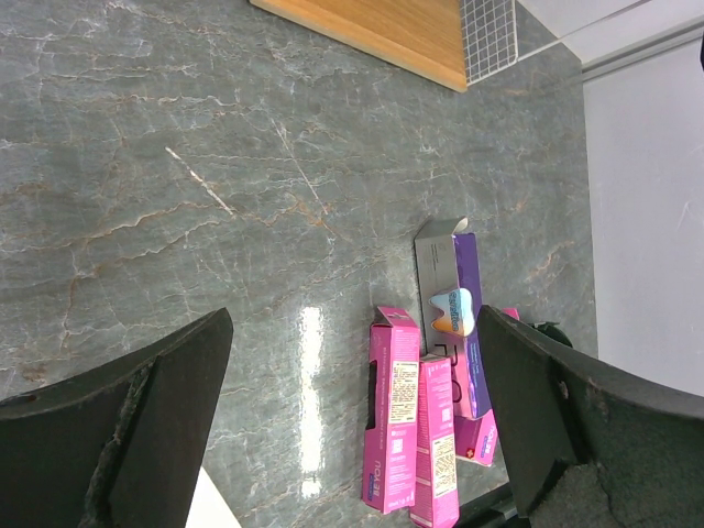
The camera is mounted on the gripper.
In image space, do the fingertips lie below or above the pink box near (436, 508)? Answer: above
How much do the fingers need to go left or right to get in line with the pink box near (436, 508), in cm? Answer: 7.5 to the right
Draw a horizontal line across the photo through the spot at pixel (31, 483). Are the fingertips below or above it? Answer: above
